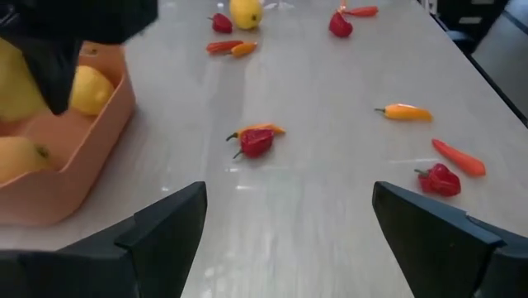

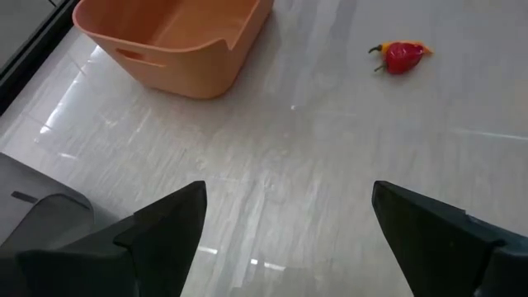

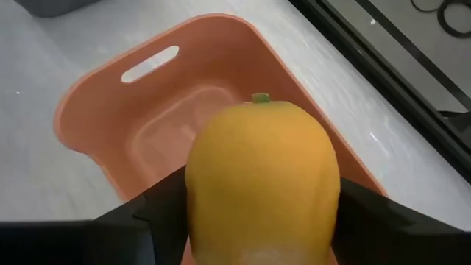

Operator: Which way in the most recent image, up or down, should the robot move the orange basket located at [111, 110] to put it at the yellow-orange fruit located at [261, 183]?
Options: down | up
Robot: down
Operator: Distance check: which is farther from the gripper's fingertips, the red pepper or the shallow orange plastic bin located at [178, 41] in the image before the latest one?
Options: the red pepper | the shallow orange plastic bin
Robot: the shallow orange plastic bin
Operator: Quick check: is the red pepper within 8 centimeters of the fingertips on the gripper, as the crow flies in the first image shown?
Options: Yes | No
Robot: No
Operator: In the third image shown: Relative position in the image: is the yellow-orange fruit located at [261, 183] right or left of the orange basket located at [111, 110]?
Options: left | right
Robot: right
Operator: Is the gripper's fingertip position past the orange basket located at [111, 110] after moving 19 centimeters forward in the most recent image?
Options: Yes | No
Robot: Yes
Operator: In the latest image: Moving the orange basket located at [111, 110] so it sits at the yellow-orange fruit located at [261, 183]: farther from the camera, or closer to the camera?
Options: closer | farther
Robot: closer
